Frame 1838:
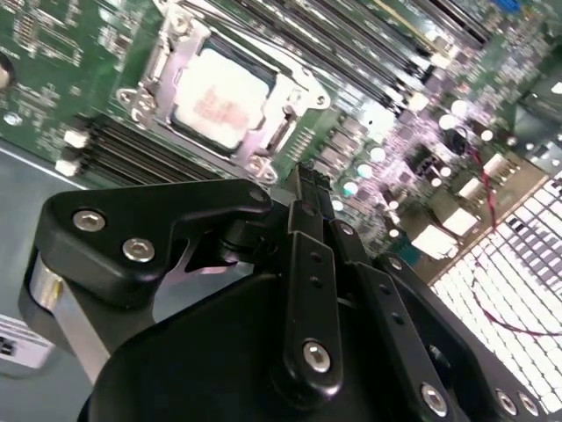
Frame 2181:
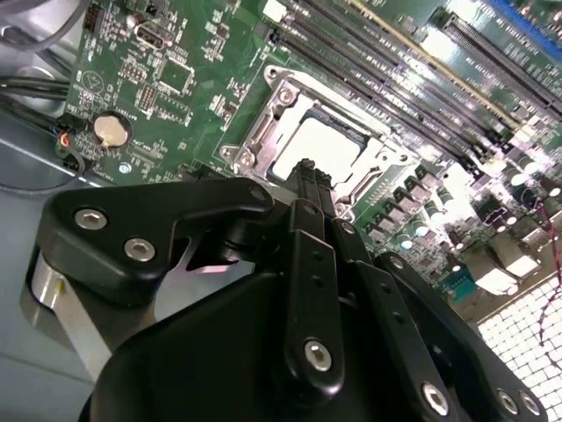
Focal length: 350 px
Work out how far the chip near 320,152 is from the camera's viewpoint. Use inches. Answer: Depth: 8.1 inches.
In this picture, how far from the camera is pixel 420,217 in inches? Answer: The depth is 9.4 inches.
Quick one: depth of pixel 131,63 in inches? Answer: I'd say 7.5 inches.
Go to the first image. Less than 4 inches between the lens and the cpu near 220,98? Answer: No.
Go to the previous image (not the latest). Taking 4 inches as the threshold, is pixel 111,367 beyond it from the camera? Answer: No.
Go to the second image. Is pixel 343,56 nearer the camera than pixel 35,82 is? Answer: Yes.
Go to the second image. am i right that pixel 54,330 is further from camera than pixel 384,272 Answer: No.
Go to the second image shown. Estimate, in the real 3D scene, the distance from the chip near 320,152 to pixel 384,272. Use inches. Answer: Around 4.7 inches.
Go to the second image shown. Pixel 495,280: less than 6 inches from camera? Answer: No.
